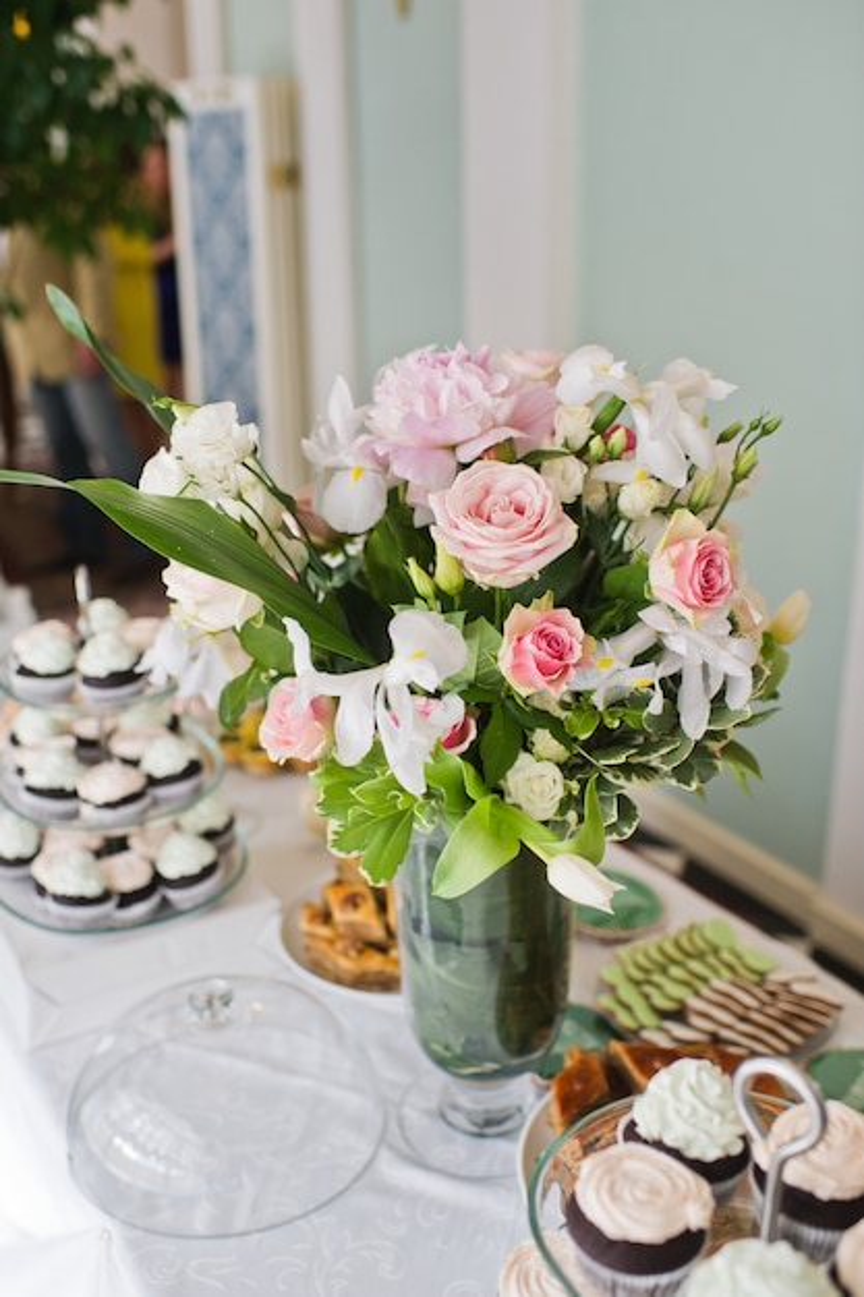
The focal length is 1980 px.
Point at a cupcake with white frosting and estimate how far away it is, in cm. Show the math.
Location: (693, 1121)
Edges: (653, 1076), (740, 1177)
Span in pixels = √((740 - 653)² + (1177 - 1076)²) = 133 px
Real span ≈ 6.3 cm
Distance = focal length × real span / span in pixels = 1980 × 6.3 / 133 = 93.8 cm
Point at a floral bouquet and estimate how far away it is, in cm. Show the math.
Location: (475, 599)
Edges: (77, 487), (786, 661)
Span in pixels = √((786 - 77)² + (661 - 487)²) = 730 px
Real span ≈ 38.7 cm
Distance = focal length × real span / span in pixels = 1980 × 38.7 / 730 = 105.0 cm
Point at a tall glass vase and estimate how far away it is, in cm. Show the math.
Location: (479, 1003)
Edges: (467, 1173), (492, 875)
Span in pixels = √((492 - 467)² + (1173 - 875)²) = 299 px
Real span ≈ 17.3 cm
Distance = focal length × real span / span in pixels = 1980 × 17.3 / 299 = 114.6 cm
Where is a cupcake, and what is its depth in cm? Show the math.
Location: (639, 1221)
Edges: (630, 1144), (645, 1295)
Span in pixels = √((645 - 630)² + (1295 - 1144)²) = 152 px
Real span ≈ 6.8 cm
Distance = focal length × real span / span in pixels = 1980 × 6.8 / 152 = 88.6 cm
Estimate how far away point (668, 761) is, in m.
1.066
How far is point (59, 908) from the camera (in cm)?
140.0
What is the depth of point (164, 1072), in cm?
123.5
